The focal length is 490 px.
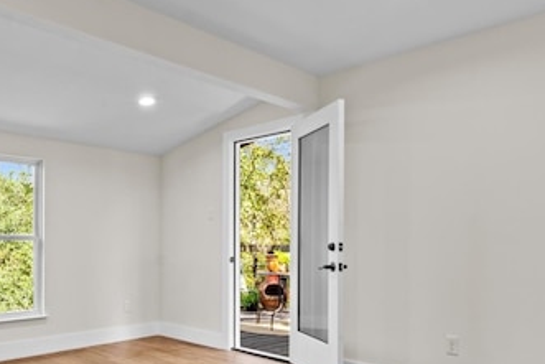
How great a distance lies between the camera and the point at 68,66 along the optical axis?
3436 mm

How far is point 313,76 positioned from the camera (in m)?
4.26

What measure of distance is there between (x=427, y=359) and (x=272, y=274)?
3.71 meters

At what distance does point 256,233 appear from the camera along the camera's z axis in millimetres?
7842

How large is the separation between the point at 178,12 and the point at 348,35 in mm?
1179

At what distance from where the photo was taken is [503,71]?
3.35m

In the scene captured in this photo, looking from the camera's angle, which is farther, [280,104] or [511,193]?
[280,104]

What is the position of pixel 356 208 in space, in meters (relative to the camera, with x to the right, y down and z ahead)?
(0.64, 0.22, 3.90)

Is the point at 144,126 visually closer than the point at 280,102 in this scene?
No

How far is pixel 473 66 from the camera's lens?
348 centimetres

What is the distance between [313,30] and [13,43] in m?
1.94

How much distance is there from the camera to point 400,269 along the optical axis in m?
3.61

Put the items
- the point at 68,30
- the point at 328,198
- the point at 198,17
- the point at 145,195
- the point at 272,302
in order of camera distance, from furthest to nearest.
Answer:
1. the point at 272,302
2. the point at 145,195
3. the point at 328,198
4. the point at 198,17
5. the point at 68,30

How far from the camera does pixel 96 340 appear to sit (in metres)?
4.87

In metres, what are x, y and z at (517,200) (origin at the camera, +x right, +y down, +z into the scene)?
(1.49, 0.13, 3.19)

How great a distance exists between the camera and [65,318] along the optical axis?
15.3ft

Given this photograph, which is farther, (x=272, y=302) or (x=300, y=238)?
(x=272, y=302)

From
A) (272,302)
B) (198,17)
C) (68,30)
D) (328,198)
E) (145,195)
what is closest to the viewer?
(68,30)

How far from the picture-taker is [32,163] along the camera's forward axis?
466 centimetres

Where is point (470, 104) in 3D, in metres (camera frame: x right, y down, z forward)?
(1.28, -0.49, 3.47)

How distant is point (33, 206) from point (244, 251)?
12.5 ft

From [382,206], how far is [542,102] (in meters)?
1.17

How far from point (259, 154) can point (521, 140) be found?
4.96 metres
